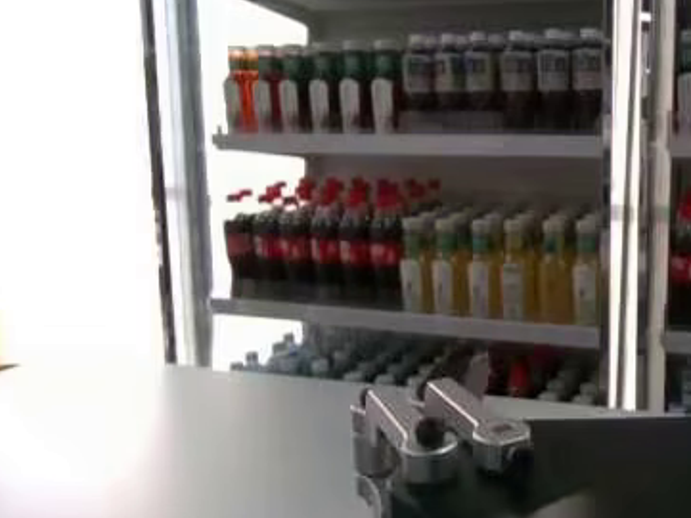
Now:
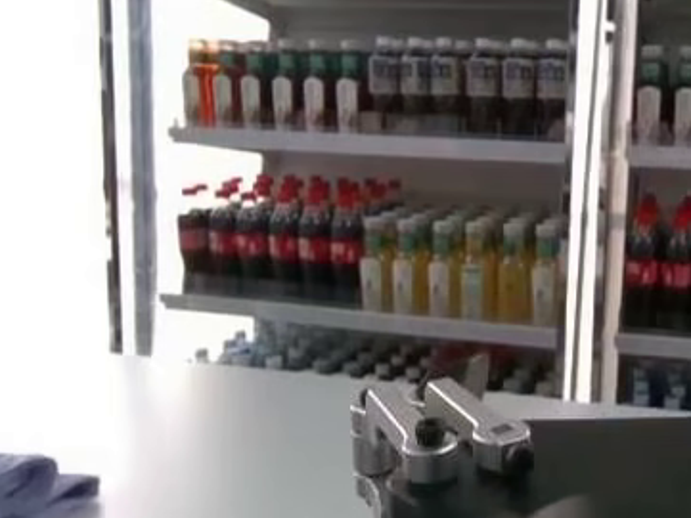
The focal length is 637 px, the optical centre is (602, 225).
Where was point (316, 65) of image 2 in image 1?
[351, 67]
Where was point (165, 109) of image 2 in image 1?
[210, 117]
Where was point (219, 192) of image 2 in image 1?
[262, 197]
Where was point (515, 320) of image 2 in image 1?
[558, 319]
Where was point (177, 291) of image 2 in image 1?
[226, 296]
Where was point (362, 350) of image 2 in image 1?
[406, 352]
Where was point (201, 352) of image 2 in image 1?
[251, 355]
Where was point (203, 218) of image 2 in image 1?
[248, 224]
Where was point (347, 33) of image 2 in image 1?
[382, 33]
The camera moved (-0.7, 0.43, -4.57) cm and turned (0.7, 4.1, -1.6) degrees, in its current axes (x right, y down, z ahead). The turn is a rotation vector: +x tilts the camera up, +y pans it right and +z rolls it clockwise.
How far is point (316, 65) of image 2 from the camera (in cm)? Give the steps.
Same point in image 1: (351, 67)
Lens distortion: small
Corrected for the turn = (351, 67) rotated by (-0.7, -4.1, 1.6) degrees = (302, 63)
Parallax in x = 302 - 316 = -14 px
Pixels from centre = 302 - 602 = -300 px
Depth = (focal length · move right - pixels from centre · move ahead) / parallax = (637 · (-0.7) - (-300) · (-4.57)) / (-14) = (-445.9 - 1371) / (-14) = -1816.9 / (-14) = 129.8 cm
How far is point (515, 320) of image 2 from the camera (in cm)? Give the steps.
Same point in image 1: (558, 319)
Lens distortion: small
Corrected for the turn = (558, 319) rotated by (-0.7, -4.1, 1.6) degrees = (509, 326)
Parallax in x = 509 - 515 = -6 px, too small to triangulate
Depth ≈ 126.4 cm
